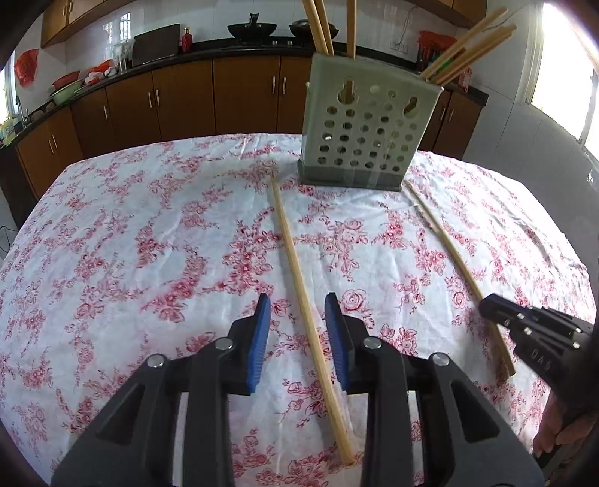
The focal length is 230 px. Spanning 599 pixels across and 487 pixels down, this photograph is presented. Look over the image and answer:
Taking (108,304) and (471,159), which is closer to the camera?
(108,304)

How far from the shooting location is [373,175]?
246 millimetres

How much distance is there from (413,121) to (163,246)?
0.882 ft

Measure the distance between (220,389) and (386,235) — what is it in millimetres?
194

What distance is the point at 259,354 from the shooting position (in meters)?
0.082

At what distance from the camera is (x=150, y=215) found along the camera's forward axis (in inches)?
7.78

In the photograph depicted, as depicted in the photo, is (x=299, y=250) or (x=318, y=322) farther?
(x=299, y=250)

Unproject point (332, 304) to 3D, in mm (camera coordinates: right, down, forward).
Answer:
(17, 29, 109)

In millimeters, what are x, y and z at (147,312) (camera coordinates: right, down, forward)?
(-109, 49, 136)

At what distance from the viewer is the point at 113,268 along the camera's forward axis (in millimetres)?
153

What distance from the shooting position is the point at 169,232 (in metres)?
0.186

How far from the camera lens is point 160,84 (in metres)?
0.910

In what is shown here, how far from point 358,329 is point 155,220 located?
0.670ft

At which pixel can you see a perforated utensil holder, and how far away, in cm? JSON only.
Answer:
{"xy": [368, 123], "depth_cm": 19.6}

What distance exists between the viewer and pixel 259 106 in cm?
115.9

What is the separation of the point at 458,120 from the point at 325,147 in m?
1.771

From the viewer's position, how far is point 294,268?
171mm

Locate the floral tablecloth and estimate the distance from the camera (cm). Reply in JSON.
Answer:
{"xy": [149, 232], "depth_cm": 18.4}

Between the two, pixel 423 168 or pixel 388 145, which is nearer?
pixel 388 145
